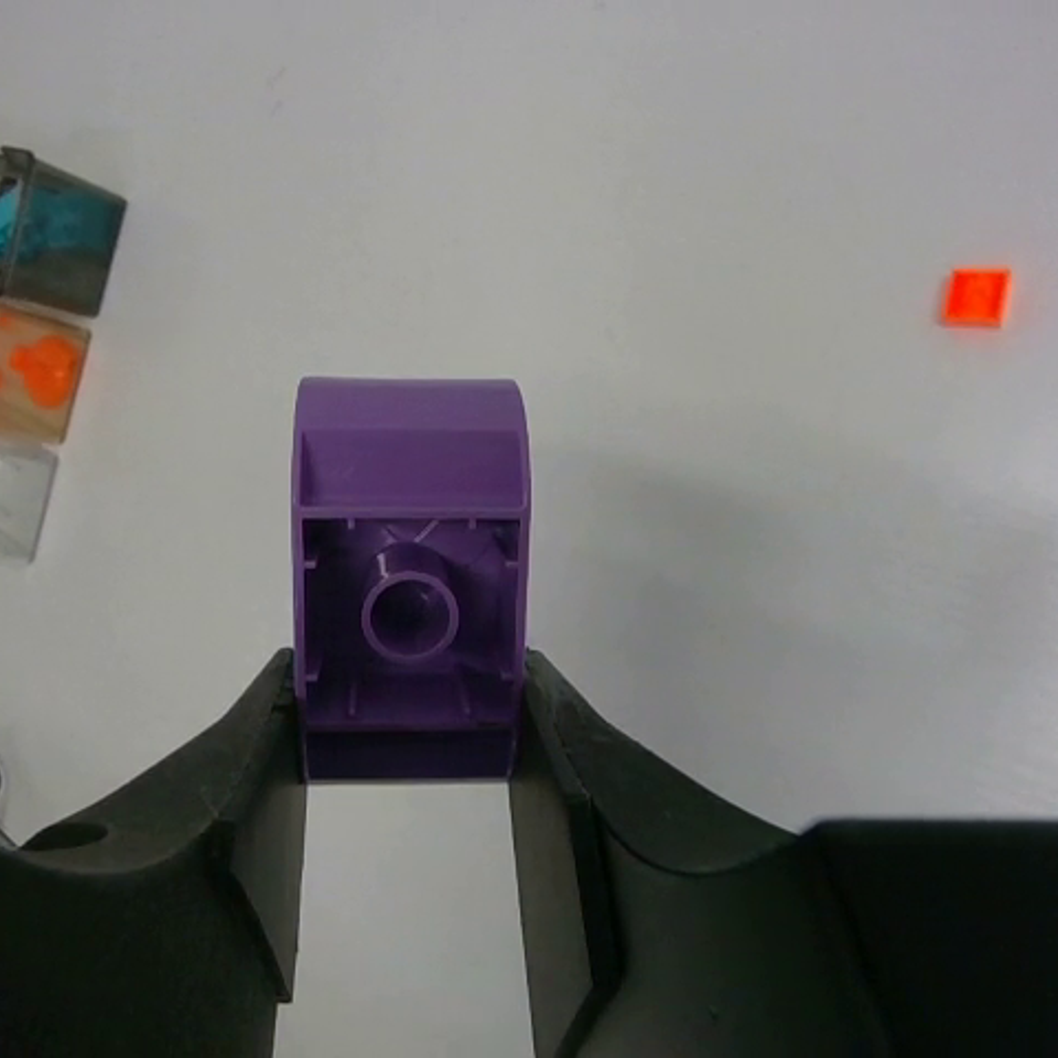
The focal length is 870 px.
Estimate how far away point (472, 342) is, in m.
0.370
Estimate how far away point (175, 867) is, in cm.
6.2
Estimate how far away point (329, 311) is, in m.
0.418
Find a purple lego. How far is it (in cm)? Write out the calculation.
Location: (408, 497)
Endpoints: (412, 382), (412, 779)
Span in the image = 779 - 382 = 397 px
Actual span ≈ 5.9 cm
Depth = focal length * actual span / span in the image = 870 * 5.9 / 397 = 12.9 cm
